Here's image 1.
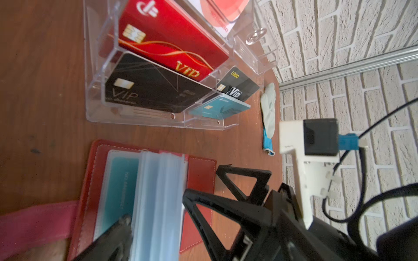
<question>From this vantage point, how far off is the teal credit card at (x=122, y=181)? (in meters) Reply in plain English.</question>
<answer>Close to 0.123 metres.</answer>
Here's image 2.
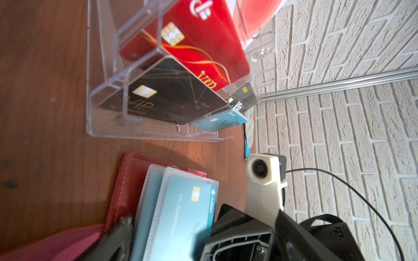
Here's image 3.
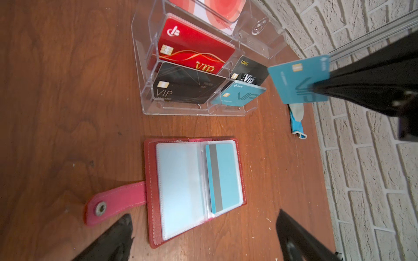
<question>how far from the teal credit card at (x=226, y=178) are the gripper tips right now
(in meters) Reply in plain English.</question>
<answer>Roughly 0.127 metres.</answer>
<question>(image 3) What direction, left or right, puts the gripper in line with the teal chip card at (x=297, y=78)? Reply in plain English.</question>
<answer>Should be right.</answer>
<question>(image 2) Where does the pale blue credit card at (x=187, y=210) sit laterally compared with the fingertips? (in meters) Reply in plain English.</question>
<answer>Roughly 0.011 metres to the left for the pale blue credit card at (x=187, y=210).</answer>
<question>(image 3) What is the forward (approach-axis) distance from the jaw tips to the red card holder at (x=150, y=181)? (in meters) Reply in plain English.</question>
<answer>About 0.056 metres, forward only.</answer>
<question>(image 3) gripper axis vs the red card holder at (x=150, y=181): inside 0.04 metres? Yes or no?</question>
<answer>no</answer>
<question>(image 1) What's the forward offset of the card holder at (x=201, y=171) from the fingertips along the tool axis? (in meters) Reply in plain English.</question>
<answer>0.103 metres from the fingertips.</answer>
